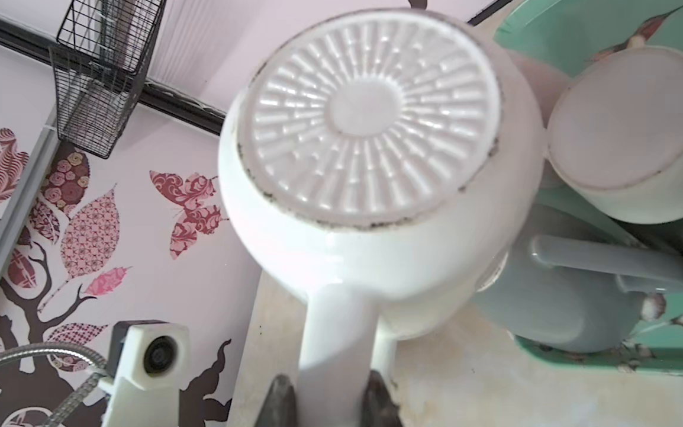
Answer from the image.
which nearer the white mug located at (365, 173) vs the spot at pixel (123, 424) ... white mug located at (365, 173)
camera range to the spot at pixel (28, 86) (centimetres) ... 70.0
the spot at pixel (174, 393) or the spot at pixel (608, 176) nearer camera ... spot at pixel (608, 176)
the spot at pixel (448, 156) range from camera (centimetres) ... 8.3
